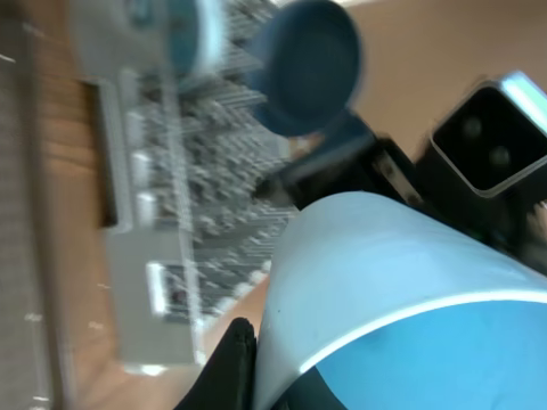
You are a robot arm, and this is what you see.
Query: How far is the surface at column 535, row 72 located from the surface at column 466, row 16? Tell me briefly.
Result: Roughly 0.179 metres in a straight line.
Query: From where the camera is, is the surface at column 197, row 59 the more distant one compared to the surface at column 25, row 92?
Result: Yes.
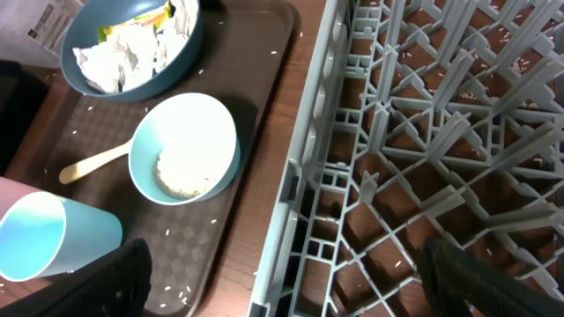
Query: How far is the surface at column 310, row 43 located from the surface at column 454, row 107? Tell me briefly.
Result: Roughly 0.177 metres in a straight line.
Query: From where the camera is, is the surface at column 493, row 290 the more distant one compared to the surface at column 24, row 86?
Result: No.
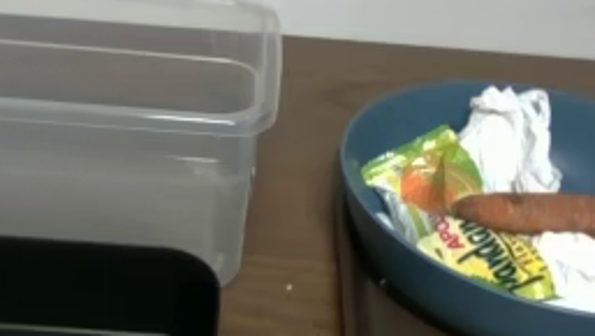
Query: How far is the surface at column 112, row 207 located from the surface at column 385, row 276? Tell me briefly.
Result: Roughly 0.128 metres in a straight line.
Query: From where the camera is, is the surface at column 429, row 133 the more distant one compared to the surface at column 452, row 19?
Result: No.
